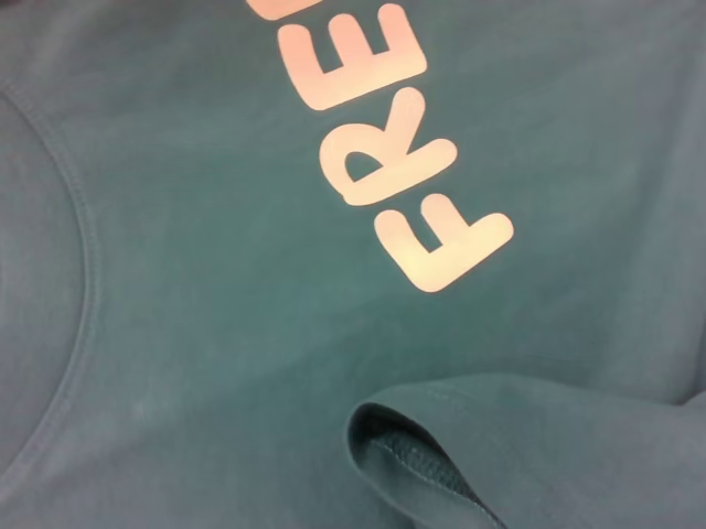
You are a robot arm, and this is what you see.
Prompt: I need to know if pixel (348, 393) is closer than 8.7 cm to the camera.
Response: No

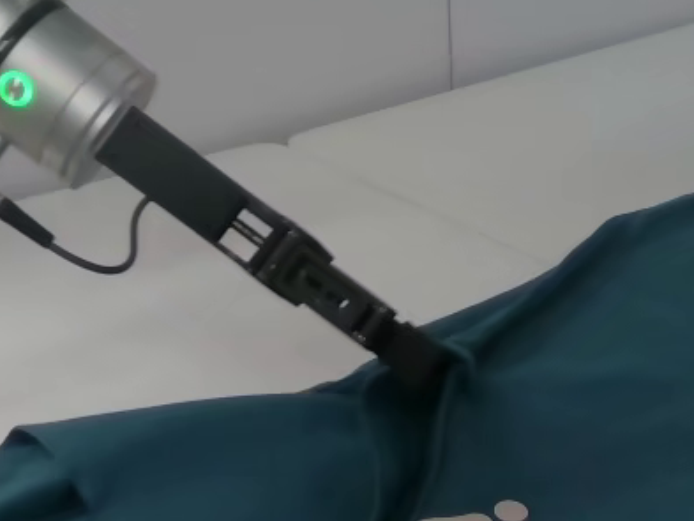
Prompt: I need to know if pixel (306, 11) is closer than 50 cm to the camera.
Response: No

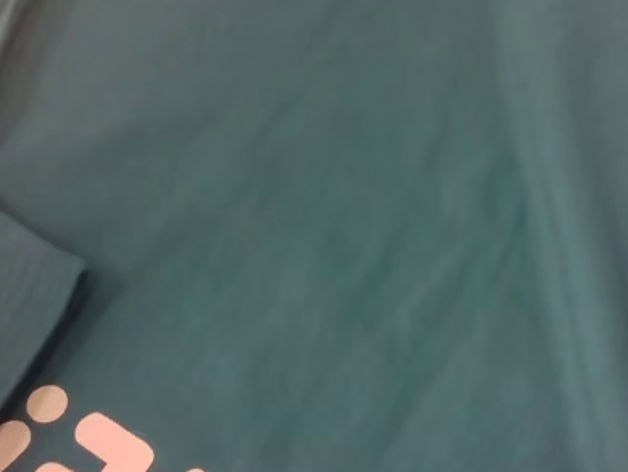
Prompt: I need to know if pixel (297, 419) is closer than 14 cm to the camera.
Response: No

